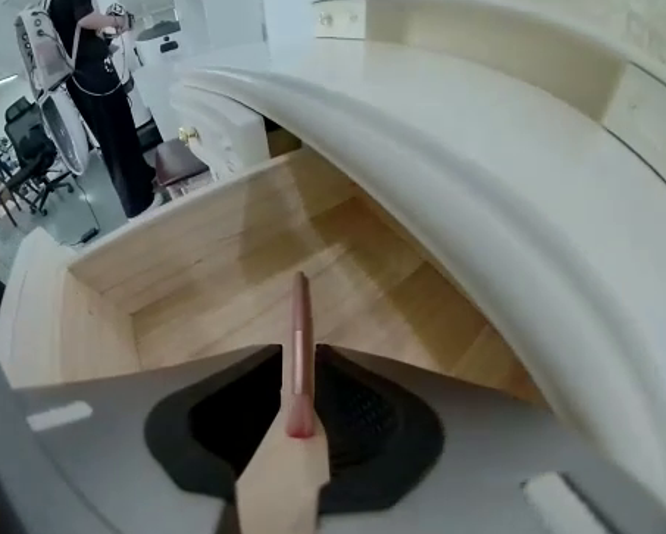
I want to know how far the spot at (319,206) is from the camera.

Somewhere near 22.5 centimetres.

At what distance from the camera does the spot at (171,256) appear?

It's roughly 15.1 centimetres from the lens.

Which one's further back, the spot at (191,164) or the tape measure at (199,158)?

I can't find the tape measure in this picture.

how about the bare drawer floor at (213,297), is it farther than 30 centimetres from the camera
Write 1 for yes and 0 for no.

0

